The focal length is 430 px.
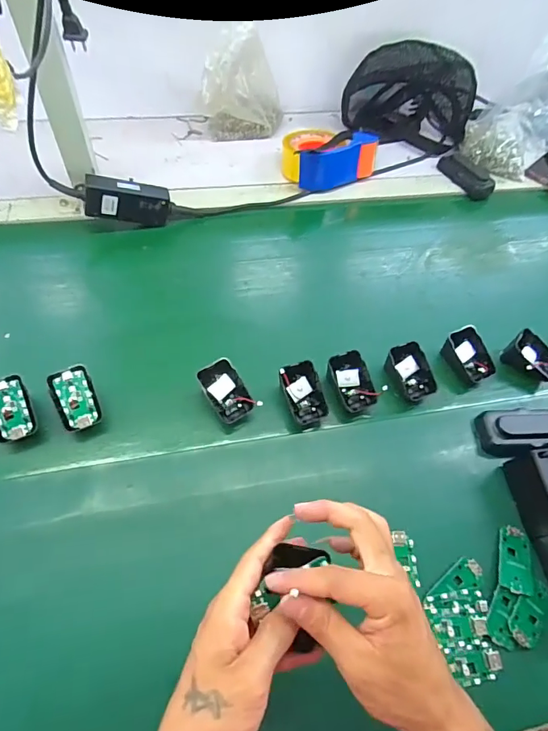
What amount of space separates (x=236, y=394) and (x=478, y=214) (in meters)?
0.63

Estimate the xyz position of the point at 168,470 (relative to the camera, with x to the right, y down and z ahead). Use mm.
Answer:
(-107, 106, 438)

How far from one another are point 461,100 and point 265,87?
37.1 centimetres

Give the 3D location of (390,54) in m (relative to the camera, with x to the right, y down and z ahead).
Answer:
(0.202, -0.538, 0.757)

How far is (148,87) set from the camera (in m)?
0.82

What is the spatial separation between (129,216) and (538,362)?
1.966ft

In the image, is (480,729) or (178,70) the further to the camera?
(178,70)

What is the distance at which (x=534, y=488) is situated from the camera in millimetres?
441

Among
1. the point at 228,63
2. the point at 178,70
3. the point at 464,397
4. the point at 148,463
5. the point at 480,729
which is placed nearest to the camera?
the point at 480,729

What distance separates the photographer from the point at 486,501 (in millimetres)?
474

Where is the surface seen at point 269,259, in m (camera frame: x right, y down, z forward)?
(-0.006, -0.161, 0.660)

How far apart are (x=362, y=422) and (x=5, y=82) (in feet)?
1.45

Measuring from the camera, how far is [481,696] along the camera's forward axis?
38.1cm

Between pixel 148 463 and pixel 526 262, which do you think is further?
pixel 526 262

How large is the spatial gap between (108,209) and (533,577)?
2.249ft

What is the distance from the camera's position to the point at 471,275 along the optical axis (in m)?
0.67

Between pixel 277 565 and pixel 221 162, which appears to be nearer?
pixel 277 565

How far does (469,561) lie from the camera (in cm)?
43.1

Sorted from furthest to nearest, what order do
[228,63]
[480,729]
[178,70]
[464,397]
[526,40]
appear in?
[526,40] → [178,70] → [228,63] → [464,397] → [480,729]

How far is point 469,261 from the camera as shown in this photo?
0.68 m

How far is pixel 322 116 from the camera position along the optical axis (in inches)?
37.17

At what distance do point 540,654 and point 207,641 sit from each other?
13.25 inches

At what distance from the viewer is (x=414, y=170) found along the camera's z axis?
808mm
